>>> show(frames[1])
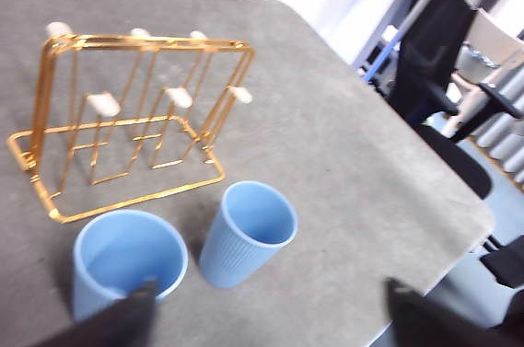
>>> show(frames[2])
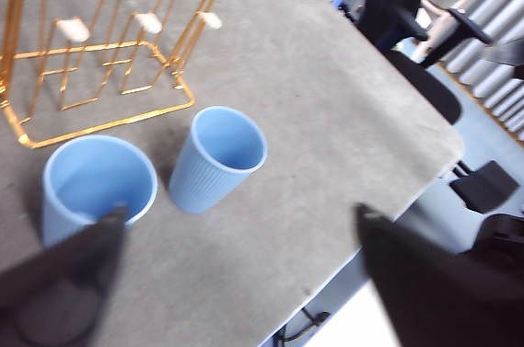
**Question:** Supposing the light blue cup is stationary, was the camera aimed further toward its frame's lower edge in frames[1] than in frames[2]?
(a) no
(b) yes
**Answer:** (a)

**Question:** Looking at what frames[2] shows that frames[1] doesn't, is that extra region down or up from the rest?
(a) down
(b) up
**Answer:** (a)

